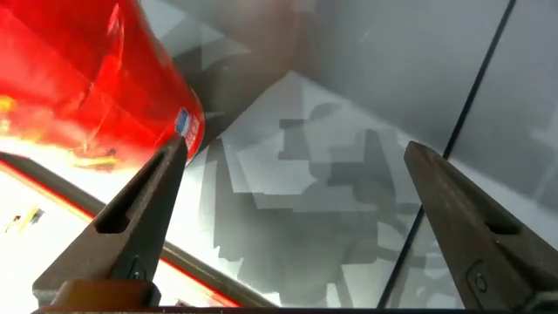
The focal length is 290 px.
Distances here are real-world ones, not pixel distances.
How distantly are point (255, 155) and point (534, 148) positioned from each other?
0.610 feet

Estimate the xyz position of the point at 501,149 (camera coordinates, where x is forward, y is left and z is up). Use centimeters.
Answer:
(19.1, -14.7, 0.4)

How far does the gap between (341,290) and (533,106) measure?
18.4 centimetres

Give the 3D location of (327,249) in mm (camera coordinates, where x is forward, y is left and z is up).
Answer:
(166, -27, -54)

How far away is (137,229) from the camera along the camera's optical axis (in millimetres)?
78

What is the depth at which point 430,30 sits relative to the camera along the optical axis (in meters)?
0.210

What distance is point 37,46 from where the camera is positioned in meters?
0.064

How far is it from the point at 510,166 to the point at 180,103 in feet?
0.677

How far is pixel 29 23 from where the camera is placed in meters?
0.061

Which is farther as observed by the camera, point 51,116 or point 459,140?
point 459,140

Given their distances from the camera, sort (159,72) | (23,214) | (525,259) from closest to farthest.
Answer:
(525,259) < (159,72) < (23,214)

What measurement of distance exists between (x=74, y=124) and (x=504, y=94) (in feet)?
0.820

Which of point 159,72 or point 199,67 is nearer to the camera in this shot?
point 159,72

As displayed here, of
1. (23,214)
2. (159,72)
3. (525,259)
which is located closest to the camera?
(525,259)

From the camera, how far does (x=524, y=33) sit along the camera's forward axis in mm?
215

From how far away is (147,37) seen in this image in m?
0.099

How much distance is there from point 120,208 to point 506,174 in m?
0.220

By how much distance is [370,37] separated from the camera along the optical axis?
0.205m

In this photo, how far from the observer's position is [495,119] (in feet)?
0.644

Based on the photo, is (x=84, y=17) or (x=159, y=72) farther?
(x=159, y=72)

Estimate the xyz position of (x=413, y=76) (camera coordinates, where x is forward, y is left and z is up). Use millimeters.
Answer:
(200, -92, 55)

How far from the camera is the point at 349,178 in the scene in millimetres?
178

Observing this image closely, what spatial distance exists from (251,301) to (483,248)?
0.392ft
